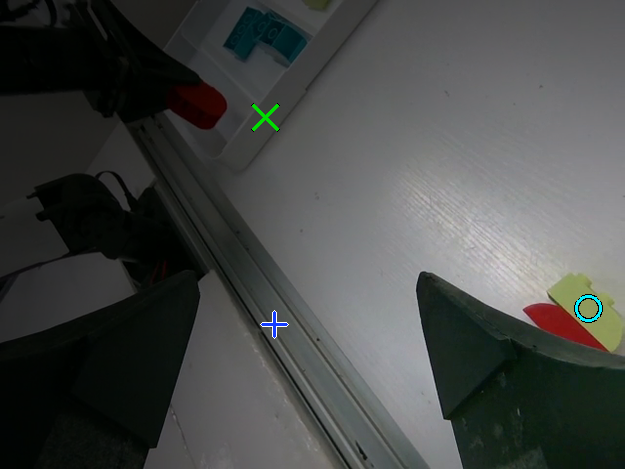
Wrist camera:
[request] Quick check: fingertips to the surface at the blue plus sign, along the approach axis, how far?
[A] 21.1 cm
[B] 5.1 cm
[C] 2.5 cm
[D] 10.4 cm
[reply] D
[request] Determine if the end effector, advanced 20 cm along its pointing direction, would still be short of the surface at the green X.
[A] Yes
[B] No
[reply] A
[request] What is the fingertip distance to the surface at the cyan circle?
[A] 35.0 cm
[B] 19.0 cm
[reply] B
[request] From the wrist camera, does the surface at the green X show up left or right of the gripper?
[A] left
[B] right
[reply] A
